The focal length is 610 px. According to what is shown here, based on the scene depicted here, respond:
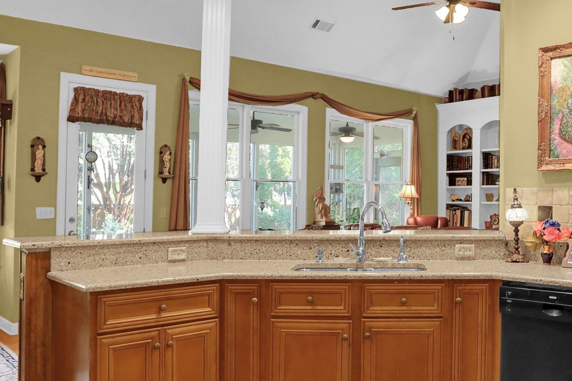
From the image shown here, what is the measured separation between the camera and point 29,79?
6.19 meters

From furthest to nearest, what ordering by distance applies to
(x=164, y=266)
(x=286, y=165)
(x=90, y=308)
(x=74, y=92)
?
(x=286, y=165), (x=74, y=92), (x=164, y=266), (x=90, y=308)

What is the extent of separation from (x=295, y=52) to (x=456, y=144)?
295 centimetres

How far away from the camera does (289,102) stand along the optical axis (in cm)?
751

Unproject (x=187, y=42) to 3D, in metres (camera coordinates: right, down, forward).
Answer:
(-1.03, -1.60, 6.88)

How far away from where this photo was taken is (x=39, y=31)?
6.21 m

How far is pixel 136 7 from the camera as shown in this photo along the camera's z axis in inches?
249

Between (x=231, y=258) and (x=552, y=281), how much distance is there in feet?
6.47

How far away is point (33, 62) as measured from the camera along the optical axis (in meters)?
6.20

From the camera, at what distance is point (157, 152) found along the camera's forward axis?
676 cm

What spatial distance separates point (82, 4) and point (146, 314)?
13.1ft

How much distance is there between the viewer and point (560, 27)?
3554mm

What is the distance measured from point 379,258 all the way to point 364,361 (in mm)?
744

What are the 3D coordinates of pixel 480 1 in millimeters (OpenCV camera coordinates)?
(1832, -1774, 5526)

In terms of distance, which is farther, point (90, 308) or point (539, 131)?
point (539, 131)

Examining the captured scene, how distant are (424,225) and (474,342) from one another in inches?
116

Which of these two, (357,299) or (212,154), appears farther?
(212,154)

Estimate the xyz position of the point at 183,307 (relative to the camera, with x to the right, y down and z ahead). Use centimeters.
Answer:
(-50, 60, 321)

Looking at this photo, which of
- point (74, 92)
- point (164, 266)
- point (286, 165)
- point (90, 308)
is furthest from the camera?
point (286, 165)

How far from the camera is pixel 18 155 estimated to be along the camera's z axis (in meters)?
6.18

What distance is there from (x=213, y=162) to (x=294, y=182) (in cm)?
355

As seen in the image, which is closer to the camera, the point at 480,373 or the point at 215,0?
the point at 480,373

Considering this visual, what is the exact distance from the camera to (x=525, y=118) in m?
3.73
